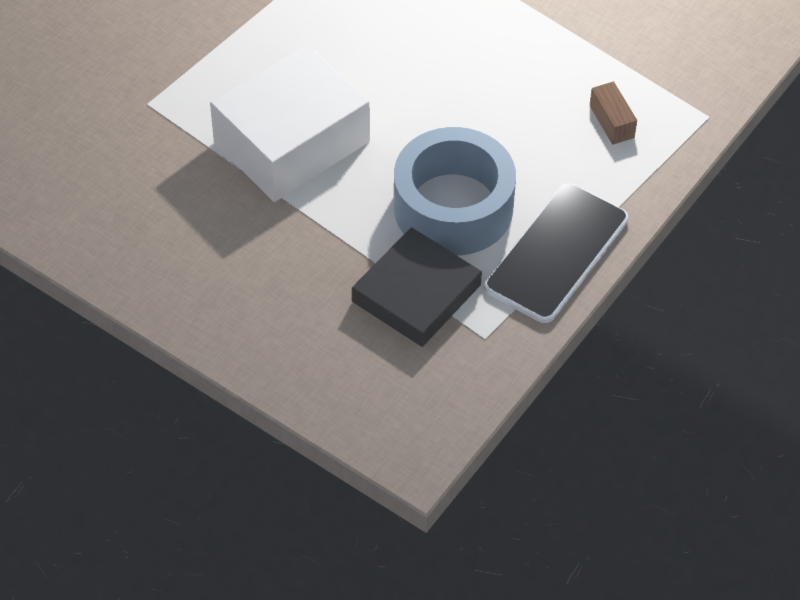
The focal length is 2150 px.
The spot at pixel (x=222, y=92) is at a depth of 1.99 metres.
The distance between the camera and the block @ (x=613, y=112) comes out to 1.95 metres.
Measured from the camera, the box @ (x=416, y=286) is 1.84 metres away.
